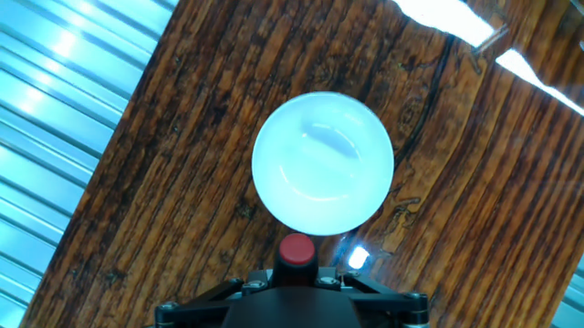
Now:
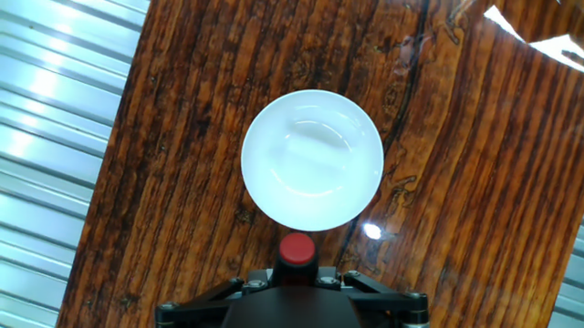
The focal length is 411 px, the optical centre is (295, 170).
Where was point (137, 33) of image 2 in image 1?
[169, 11]
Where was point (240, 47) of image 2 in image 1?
[268, 43]
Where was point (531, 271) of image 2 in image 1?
[519, 312]
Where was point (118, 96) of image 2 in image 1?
[138, 69]
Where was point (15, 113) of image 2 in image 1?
[30, 68]
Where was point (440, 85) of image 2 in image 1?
[457, 111]
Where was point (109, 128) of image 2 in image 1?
[125, 100]
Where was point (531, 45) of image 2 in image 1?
[550, 87]
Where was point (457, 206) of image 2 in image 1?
[456, 234]
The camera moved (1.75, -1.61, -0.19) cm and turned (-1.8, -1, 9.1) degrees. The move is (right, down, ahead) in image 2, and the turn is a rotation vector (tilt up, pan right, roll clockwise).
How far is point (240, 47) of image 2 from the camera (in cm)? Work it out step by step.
Same point in image 1: (268, 43)
Lens distortion: small
With the camera's turn undone = (268, 43) rotated by (1.8, 1, -9.1) degrees = (254, 34)
Disparity in x = 254 - 240 = 14 px
Pixels from centre = 254 - 295 = -41 px
Depth = (focal length · move right - pixels from centre · move ahead) / disparity = (411 · 1.75 - (-41) · (-0.19)) / 14 = (719.25 - 7.79) / 14 = 711.46 / 14 = 50.8 cm
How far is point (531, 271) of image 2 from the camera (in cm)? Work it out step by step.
Same point in image 1: (519, 312)
Lens distortion: small
With the camera's turn undone = (519, 312) rotated by (1.8, 1, -9.1) degrees = (545, 261)
Disparity in x = 545 - 531 = 14 px
Pixels from centre = 545 - 295 = 250 px
Depth = (focal length · move right - pixels from centre · move ahead) / disparity = (411 · 1.75 - 250 · (-0.19)) / 14 = (719.25 - (-47.5)) / 14 = 766.75 / 14 = 54.8 cm
